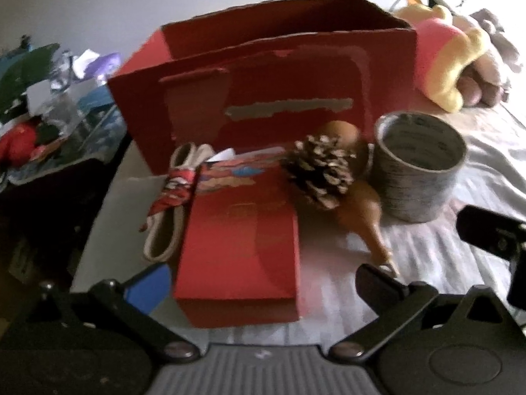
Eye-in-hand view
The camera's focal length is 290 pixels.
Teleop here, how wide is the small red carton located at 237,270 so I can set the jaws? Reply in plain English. Probably around 3.1 in.
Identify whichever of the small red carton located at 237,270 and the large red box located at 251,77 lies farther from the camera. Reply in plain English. It's the large red box.
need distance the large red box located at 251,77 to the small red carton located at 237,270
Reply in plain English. Roughly 6.2 in in a straight line.
